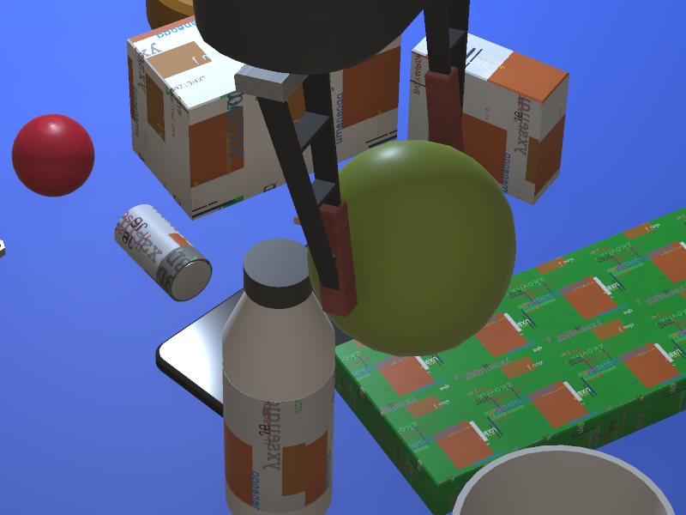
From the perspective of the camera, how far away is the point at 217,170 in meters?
1.294

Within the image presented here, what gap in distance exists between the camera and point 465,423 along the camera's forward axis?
117.7cm

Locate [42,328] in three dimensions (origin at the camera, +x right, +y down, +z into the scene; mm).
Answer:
(-148, 35, 1250)

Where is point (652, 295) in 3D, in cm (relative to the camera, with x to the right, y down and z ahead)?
(15.2, 1.9, 124.0)

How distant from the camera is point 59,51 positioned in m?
1.406

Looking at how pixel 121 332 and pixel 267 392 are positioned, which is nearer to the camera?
pixel 267 392

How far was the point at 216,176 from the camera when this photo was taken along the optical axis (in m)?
1.296

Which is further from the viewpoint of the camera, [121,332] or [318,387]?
[121,332]

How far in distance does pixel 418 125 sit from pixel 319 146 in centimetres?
62.5

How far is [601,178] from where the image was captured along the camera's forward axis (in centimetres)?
133.8

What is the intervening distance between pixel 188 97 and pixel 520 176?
181 millimetres

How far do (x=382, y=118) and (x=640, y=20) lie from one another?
187 millimetres

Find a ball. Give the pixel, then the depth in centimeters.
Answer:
[52,155], 129.0 centimeters

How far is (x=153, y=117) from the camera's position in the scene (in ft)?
4.271

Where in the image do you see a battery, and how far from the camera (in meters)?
[163, 252], 1.255 meters

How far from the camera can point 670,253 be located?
1262 mm

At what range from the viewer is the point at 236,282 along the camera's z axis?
1276 millimetres

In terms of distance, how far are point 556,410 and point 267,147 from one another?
0.734 feet

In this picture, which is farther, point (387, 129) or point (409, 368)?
point (387, 129)
